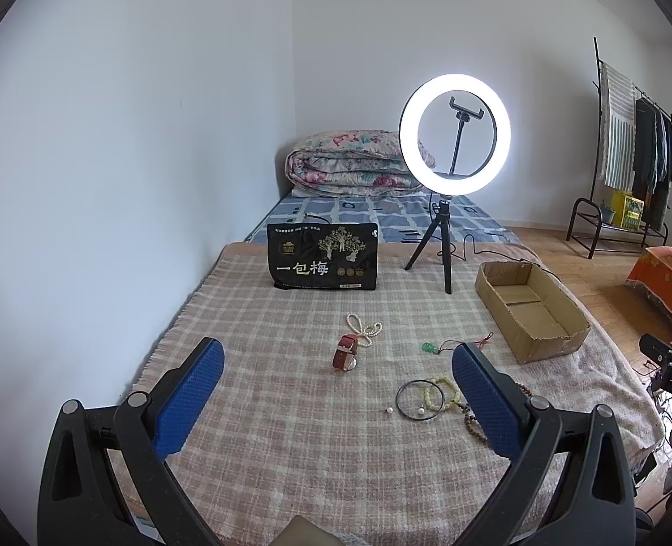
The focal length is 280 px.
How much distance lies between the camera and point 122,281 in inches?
14.29

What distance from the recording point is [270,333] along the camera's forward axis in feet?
1.60

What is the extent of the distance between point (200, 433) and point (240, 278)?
1.359 feet

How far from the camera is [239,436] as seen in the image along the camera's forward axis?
309mm

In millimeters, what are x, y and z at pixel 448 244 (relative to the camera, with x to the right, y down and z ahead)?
(252, -63, 583)

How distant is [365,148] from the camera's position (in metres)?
1.21

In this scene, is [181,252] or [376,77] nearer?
[181,252]

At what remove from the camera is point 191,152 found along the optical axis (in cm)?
54.4

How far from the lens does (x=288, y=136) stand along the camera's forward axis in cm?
144.1

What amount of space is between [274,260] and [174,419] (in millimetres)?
537

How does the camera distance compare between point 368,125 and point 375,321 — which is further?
point 368,125

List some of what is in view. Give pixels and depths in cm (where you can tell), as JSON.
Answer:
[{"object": "pale bead bracelet", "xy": [444, 390]}, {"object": "pearl strand", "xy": [364, 329]}, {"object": "folded quilt", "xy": [356, 164], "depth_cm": 127.3}, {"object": "red cord", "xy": [485, 341]}, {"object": "dark bangle", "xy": [420, 398]}, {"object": "black snack bag", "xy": [322, 257], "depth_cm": 58.9}]

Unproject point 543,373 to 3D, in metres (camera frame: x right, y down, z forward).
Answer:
(0.355, 0.177, 0.353)

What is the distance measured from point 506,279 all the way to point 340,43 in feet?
5.47

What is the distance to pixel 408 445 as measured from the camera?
29.5 centimetres

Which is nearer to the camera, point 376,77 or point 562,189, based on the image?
point 376,77

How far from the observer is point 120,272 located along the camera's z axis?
35.9 centimetres

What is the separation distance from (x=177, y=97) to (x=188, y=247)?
0.35 metres
